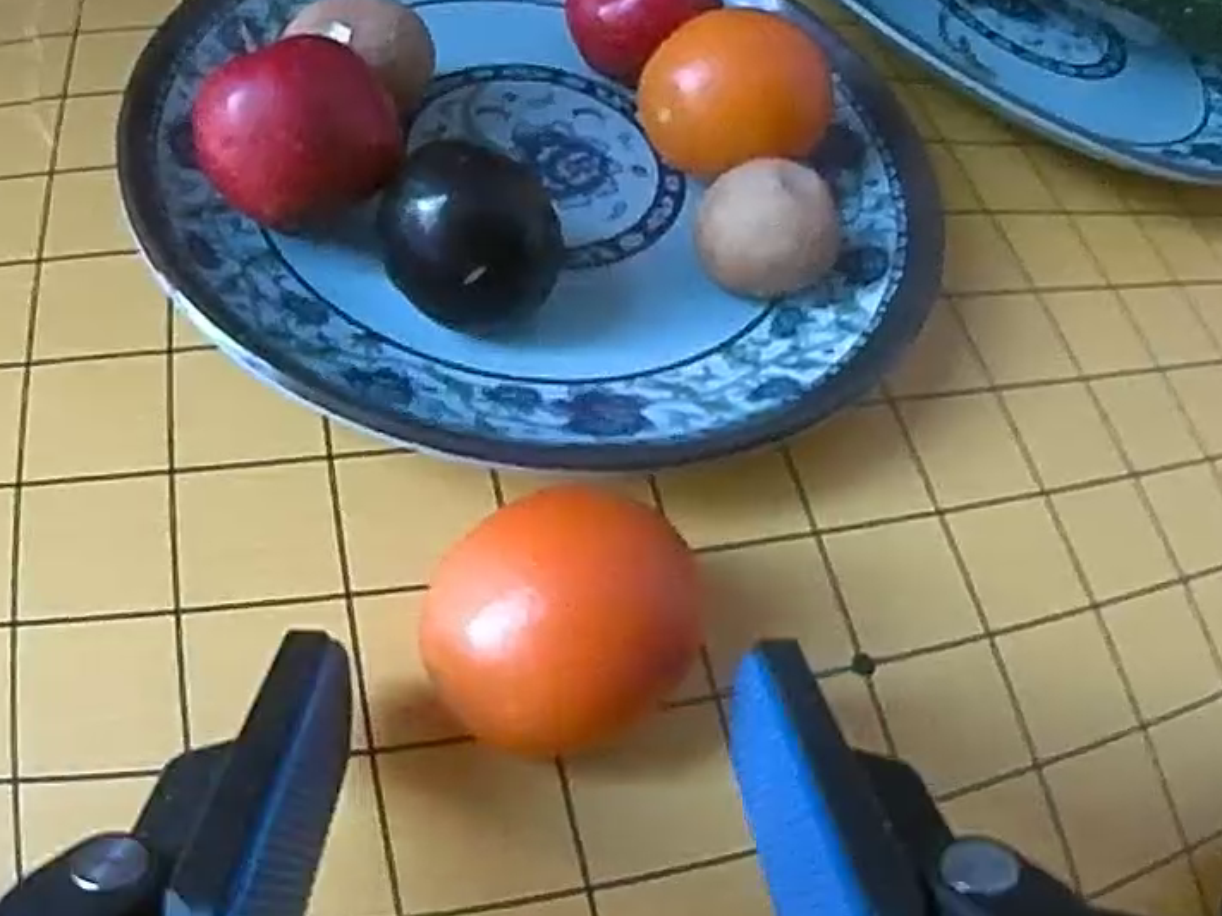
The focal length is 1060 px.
- With x increasing rightward, is the step dx from the blue patterned fruit plate at (x=1021, y=43) to the image centre positive?
- No
- Would turning the camera left swing it toward or away from the blue patterned fruit plate at (x=1021, y=43)?
- Away from
